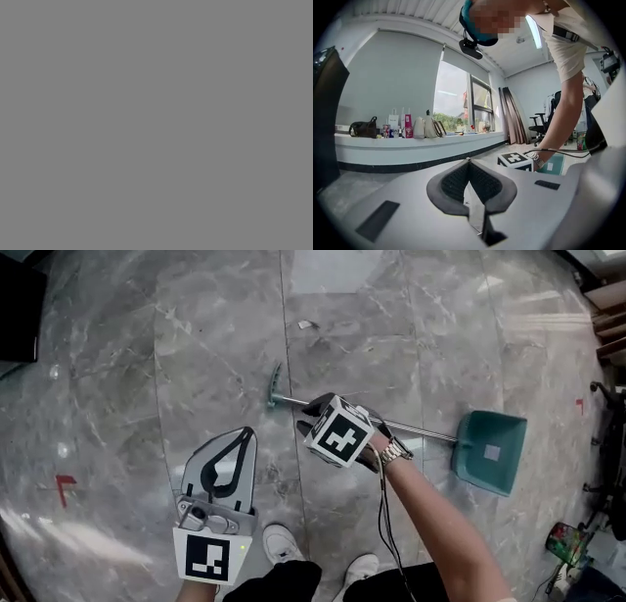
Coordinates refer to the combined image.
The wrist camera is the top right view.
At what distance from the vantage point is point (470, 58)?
1.834 metres

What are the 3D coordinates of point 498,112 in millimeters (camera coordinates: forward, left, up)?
(2223, -927, 402)

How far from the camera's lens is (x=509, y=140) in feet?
6.561

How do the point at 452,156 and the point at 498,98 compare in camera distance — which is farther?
the point at 498,98

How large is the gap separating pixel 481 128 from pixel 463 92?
98.4cm

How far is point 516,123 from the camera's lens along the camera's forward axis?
76.69 inches

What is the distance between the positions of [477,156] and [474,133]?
0.449m

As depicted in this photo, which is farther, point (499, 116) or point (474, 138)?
point (499, 116)

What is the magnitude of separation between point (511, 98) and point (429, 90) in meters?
2.214

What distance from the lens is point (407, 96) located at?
863 mm

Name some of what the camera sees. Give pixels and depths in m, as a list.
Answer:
- curved counter (410, 146): 0.670 m

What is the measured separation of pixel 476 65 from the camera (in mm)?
2051

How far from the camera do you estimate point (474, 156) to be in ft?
4.344

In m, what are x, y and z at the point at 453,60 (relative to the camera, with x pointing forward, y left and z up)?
(1.472, 0.391, 1.613)

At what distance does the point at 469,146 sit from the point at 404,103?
4.050ft

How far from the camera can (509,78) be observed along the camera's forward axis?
285.6 cm

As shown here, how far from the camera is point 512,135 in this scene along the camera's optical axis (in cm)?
199.1

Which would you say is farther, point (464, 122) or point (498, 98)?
point (498, 98)
